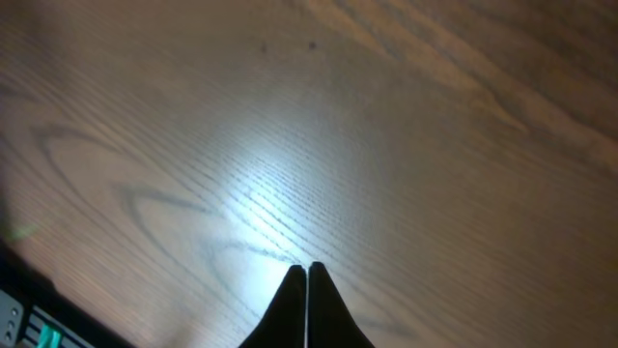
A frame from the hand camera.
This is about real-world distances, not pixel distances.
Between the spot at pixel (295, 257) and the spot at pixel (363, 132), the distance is 12.1cm.
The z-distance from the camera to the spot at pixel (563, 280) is 22.5cm.
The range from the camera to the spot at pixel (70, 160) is 31.0cm.
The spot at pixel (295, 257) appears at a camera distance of 27.2cm.
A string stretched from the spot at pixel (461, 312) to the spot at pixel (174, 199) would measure 26.4cm.
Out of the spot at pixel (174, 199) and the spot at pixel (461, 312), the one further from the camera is the spot at pixel (174, 199).
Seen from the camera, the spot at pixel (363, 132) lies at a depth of 23.7cm.
